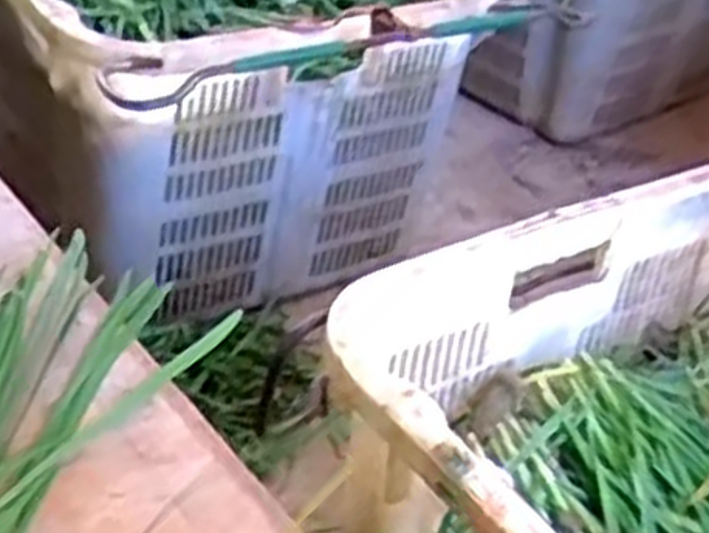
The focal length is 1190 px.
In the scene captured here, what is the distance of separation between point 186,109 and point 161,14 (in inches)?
5.89

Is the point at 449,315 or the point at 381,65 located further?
the point at 381,65

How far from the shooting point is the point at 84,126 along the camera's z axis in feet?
3.453

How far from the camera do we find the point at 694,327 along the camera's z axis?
3.114 feet

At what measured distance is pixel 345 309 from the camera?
0.712 meters

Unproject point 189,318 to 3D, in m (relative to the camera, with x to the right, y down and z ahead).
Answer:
(-0.162, 0.051, 1.172)

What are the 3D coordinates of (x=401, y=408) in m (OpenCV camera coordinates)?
(0.026, 0.077, 0.655)

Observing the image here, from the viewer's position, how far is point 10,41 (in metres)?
1.128

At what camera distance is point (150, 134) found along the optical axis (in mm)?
1019

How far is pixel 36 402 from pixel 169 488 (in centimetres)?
8.5

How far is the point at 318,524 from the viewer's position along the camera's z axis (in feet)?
3.304

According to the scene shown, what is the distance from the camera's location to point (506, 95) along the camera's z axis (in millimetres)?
1634

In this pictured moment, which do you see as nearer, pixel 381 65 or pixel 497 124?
pixel 381 65

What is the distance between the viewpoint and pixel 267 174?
3.707ft

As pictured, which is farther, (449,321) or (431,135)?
(431,135)

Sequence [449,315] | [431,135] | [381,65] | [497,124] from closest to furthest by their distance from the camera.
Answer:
[449,315]
[381,65]
[431,135]
[497,124]

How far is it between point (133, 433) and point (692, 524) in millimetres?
396

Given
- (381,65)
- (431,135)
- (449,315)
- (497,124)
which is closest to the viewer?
(449,315)

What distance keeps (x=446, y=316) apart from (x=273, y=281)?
1.536 ft

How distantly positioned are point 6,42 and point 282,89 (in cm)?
28.1

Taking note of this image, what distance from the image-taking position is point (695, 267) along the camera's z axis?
0.943m

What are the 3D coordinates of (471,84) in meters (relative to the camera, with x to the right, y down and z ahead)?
(0.163, -0.253, 1.649)

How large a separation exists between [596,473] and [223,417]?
1.328 ft
